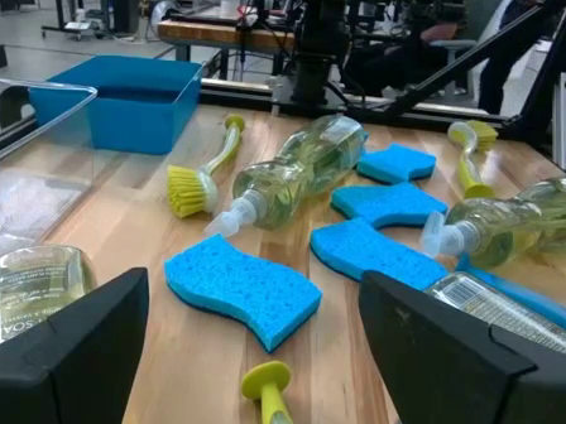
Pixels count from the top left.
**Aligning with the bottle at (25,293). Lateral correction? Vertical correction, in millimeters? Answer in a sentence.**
The move is 112mm left and 51mm down.

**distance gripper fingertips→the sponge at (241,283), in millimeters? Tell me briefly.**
About 193mm from the sponge at (241,283).

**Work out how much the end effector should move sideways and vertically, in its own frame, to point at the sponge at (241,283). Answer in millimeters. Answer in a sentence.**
Go 2mm right and 91mm down.

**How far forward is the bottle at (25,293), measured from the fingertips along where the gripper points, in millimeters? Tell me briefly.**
85mm from the fingertips.

